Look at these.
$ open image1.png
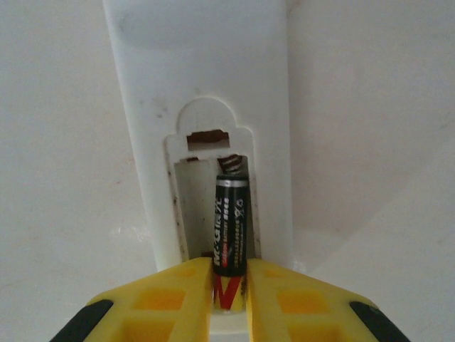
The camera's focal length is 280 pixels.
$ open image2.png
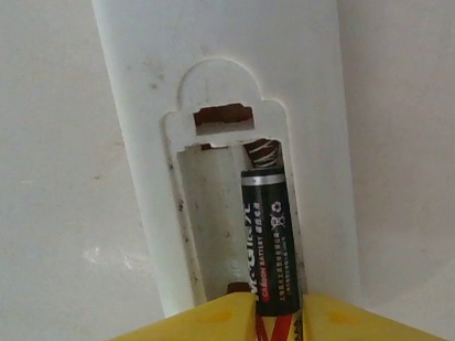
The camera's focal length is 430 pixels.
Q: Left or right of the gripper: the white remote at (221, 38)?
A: left
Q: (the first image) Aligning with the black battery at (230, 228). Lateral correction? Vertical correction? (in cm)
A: 0.0 cm right, then 2.1 cm up
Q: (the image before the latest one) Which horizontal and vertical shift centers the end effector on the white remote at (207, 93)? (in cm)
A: 0.7 cm left, then 5.7 cm up
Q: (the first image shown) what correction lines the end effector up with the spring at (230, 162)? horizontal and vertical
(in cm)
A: 0.0 cm right, then 3.7 cm up
